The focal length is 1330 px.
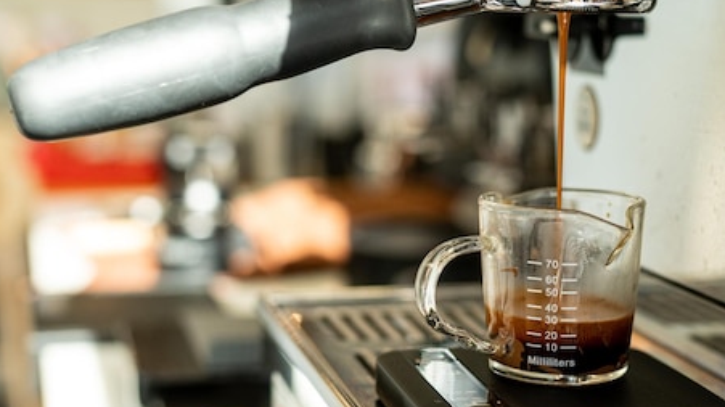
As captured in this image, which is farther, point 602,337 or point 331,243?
point 331,243

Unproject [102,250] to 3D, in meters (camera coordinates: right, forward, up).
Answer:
(-0.38, 1.96, -0.07)

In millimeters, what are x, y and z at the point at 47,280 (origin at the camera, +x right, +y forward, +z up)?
(-407, 1720, -100)

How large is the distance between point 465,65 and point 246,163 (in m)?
0.63

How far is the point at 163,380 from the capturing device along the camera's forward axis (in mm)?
1064

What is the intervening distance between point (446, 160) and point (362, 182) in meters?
0.31

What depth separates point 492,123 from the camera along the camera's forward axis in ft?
8.38

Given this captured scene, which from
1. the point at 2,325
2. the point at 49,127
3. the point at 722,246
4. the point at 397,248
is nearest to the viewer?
the point at 49,127

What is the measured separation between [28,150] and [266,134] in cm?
53

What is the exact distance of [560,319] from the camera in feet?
2.00

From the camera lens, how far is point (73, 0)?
526 cm

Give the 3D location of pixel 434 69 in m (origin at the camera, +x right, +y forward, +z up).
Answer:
(0.17, 3.17, 0.32)

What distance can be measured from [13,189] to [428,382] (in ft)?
9.66

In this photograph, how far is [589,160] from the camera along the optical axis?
0.87 metres

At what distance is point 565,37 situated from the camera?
0.63 metres

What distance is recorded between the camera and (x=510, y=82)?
2.51 m

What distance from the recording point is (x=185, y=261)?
5.99 ft

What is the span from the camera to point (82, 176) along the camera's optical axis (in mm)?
2737

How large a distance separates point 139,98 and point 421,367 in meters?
0.20

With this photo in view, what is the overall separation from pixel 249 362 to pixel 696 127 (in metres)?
0.48

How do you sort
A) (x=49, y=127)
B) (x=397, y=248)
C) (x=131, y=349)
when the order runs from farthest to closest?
1. (x=397, y=248)
2. (x=131, y=349)
3. (x=49, y=127)

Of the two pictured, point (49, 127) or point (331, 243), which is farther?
point (331, 243)
